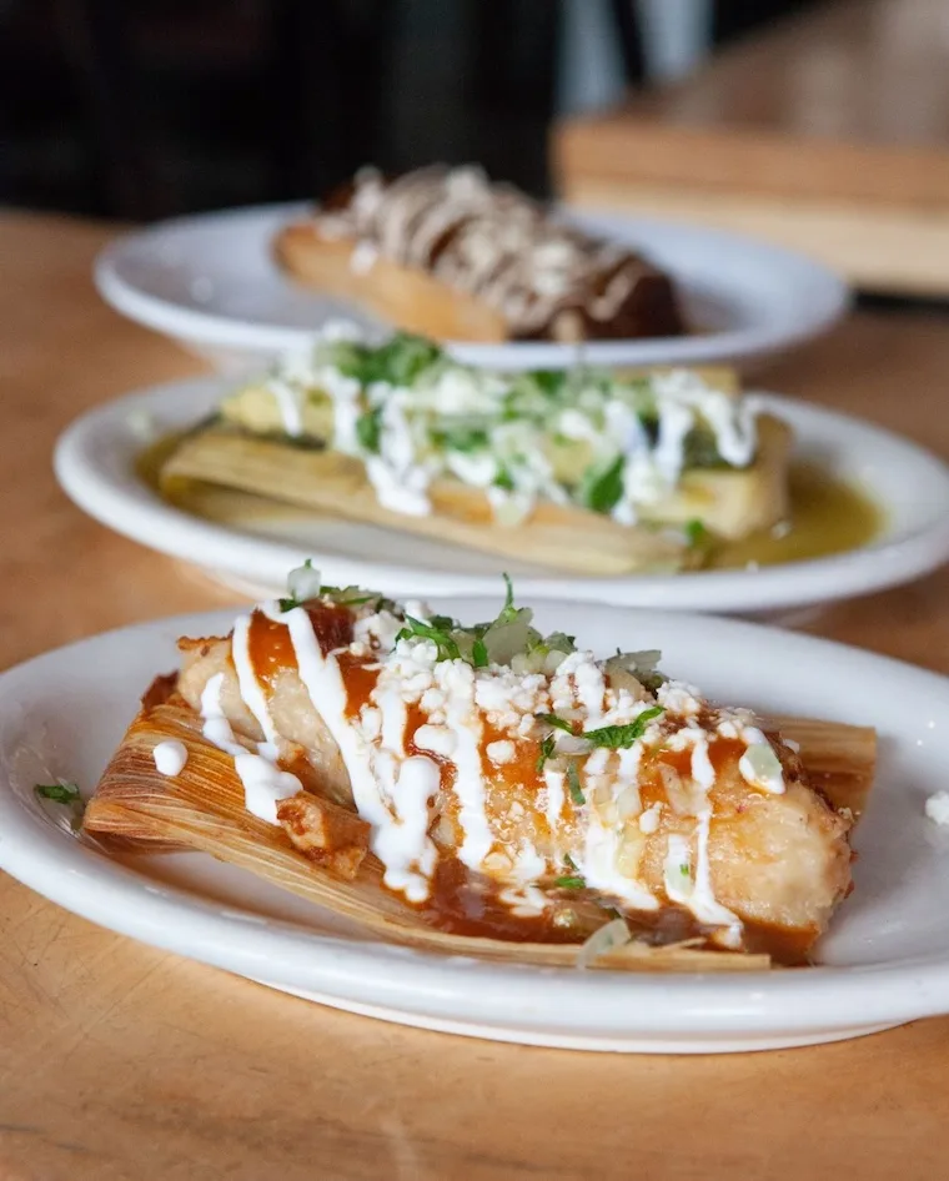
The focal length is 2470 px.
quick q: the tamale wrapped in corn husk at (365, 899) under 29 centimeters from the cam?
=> No
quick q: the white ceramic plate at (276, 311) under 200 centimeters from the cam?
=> Yes
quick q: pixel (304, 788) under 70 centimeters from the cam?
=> Yes
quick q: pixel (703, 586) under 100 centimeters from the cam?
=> Yes
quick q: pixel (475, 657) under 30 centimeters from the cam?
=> No
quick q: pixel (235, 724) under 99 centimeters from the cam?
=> Yes
